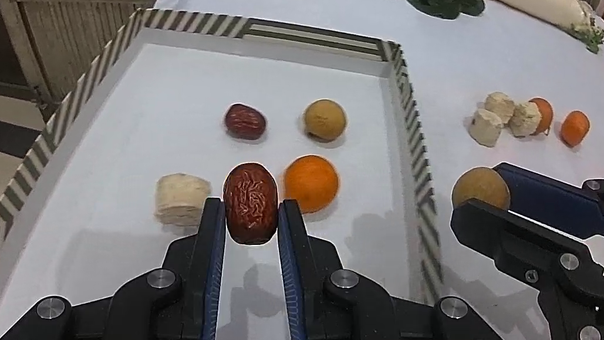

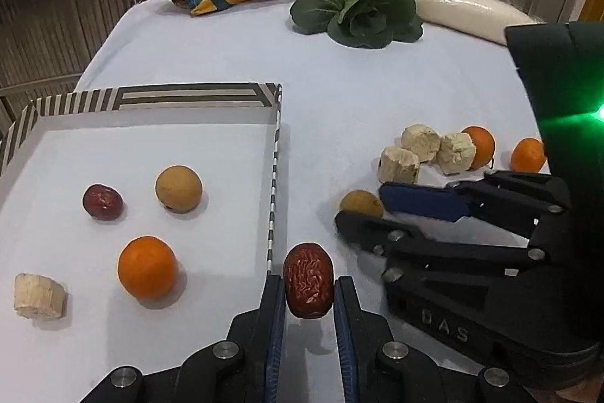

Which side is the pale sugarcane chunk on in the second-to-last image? left
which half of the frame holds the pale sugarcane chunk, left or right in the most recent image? right
